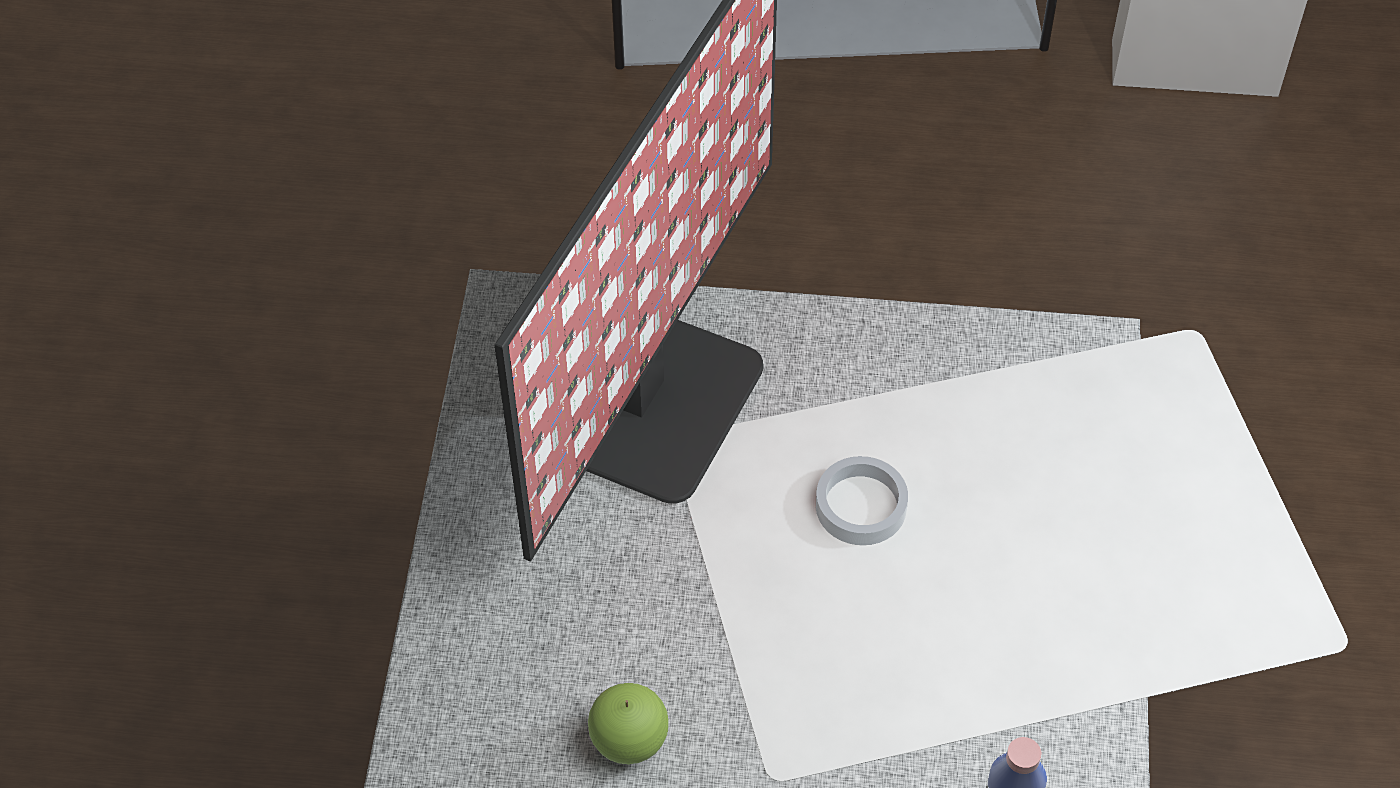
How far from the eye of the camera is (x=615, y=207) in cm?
200.9

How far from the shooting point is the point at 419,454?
10.959 feet

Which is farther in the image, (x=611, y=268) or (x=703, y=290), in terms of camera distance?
(x=703, y=290)

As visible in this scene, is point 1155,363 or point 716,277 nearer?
point 1155,363

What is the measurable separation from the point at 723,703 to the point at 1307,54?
2128 millimetres

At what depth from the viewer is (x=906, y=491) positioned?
90.36 inches

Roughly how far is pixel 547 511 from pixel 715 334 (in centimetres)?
37.8

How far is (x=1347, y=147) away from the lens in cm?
368.9

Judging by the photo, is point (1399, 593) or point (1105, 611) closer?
point (1105, 611)

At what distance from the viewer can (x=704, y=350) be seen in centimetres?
242.0

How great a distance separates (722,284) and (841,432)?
1185 mm

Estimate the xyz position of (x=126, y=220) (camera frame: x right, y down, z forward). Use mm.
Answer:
(-942, -285, 3612)

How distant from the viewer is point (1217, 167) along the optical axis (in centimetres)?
366.5

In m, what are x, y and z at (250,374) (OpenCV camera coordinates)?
(-0.701, -0.030, 3.429)

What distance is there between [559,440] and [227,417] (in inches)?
55.56

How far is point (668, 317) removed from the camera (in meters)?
2.29

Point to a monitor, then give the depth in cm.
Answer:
[641,291], 217.3 cm

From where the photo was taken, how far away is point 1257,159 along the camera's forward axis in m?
3.67
